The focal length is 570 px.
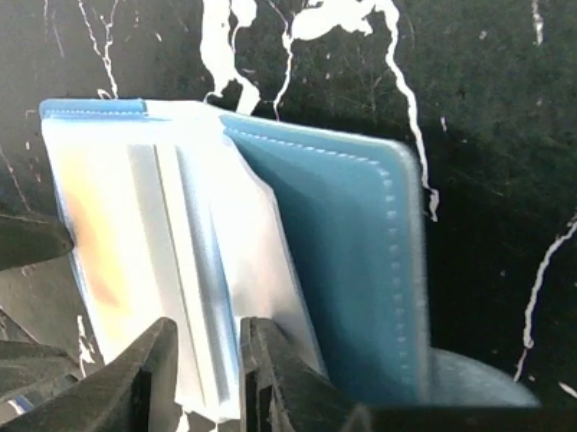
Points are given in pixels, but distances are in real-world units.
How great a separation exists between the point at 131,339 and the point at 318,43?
117mm

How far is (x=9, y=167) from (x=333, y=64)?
166 millimetres

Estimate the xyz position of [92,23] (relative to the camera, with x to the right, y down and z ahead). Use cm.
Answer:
(-5.8, -5.6, 16.6)

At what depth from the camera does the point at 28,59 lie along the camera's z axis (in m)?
0.194

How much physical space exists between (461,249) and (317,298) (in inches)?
1.37

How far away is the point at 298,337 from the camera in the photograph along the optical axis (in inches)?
5.26

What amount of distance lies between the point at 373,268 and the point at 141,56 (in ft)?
0.292

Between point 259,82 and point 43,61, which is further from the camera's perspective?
point 43,61

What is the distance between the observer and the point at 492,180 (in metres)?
0.111

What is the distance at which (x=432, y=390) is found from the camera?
0.123m

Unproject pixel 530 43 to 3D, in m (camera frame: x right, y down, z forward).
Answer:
(0.040, -0.028, 0.100)

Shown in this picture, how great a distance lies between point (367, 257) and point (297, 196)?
21mm

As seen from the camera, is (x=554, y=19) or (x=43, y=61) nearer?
(x=554, y=19)

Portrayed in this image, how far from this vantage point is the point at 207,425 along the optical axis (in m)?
0.202

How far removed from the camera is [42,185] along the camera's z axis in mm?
217

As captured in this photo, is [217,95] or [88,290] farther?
[88,290]

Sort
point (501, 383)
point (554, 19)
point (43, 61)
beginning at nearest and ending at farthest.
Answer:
point (554, 19) → point (501, 383) → point (43, 61)

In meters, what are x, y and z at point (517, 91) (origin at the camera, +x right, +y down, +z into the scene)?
(0.040, -0.021, 0.104)

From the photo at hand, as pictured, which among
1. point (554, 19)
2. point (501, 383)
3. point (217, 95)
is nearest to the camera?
point (554, 19)

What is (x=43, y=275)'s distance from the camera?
0.806ft

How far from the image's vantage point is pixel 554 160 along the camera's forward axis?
0.103 metres

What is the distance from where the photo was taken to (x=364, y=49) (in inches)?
4.65
